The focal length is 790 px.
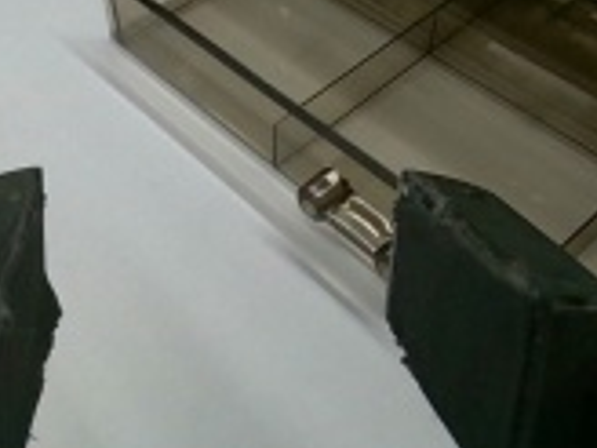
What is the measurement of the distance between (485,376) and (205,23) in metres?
0.203

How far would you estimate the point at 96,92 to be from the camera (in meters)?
0.243

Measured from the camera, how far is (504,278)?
8.2 centimetres

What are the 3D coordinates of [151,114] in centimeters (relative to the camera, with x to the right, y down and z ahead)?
(-4.6, -3.4, 23.8)

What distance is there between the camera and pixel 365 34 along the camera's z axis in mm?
262

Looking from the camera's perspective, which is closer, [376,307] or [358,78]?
[376,307]

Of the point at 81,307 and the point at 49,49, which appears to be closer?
the point at 81,307

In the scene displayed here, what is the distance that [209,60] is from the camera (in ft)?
0.703

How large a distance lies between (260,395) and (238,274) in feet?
0.110

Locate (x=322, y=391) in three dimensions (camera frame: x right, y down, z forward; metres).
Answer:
(0.004, 0.039, 0.189)

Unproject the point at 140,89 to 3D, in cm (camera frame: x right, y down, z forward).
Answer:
(-5.0, -4.3, 24.4)

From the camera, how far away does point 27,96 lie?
0.241 metres

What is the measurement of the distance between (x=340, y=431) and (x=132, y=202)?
83mm

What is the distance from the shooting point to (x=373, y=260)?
19.8 cm

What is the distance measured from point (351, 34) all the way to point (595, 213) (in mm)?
95

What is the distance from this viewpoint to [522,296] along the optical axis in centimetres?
7.9

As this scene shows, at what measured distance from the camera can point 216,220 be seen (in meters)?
0.216

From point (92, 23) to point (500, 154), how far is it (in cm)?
13.8

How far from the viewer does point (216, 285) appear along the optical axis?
0.204 m
